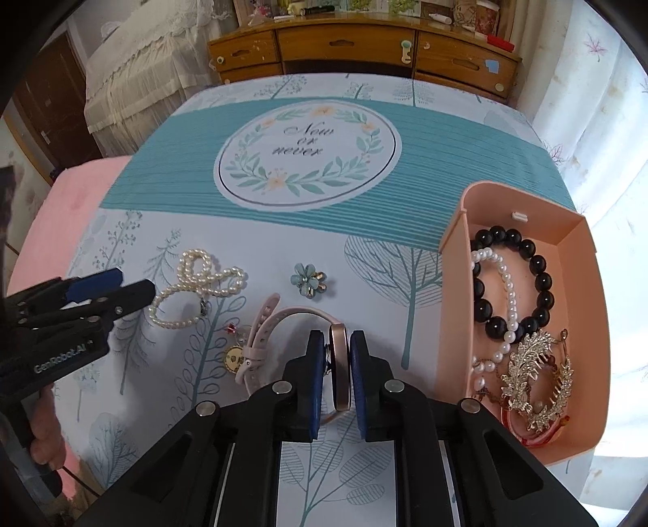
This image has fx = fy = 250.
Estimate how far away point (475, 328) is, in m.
0.143
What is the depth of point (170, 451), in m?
0.042
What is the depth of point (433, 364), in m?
0.140
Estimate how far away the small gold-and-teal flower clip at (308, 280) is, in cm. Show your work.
True size ≈ 2.4 cm
Edges: (295, 270), (323, 292)
Size in pixels = √((323 − 295)² + (292 − 270)²) = 36 px
Distance from the camera = focal length × true size / size in pixels = 250 × 2.4 / 36 = 16.7 cm
